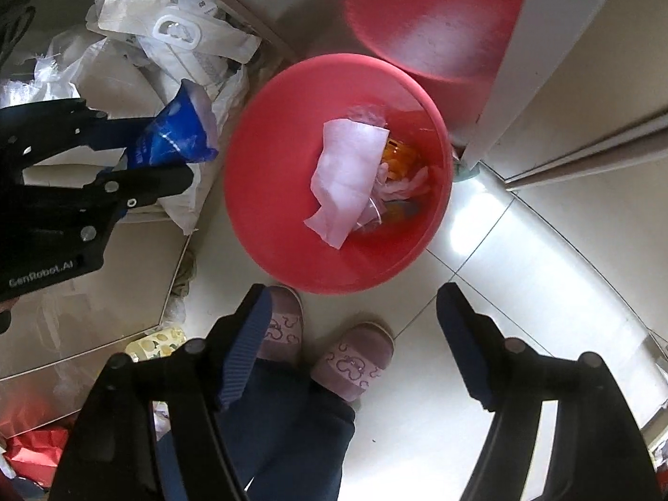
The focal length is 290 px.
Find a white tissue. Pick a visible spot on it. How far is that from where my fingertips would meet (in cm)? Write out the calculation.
Where the fingertips would meet: pixel (355, 289), depth: about 12.9 cm
White tissue: pixel (343, 177), depth: about 41.4 cm
Forward = object depth - fingertip depth = 41.4 - 12.9 = 28.5 cm
Right of the fingertips: about -1.4 cm
Down from the fingertips: about -8.3 cm
Straight-line distance = sqrt(forward^2 + right^2 + down^2) = sqrt(28.5^2 + (-1.4)^2 + (-8.3)^2) = 29.7 cm
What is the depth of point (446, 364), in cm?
47.8
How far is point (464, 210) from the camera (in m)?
0.468
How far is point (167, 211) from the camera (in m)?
0.428
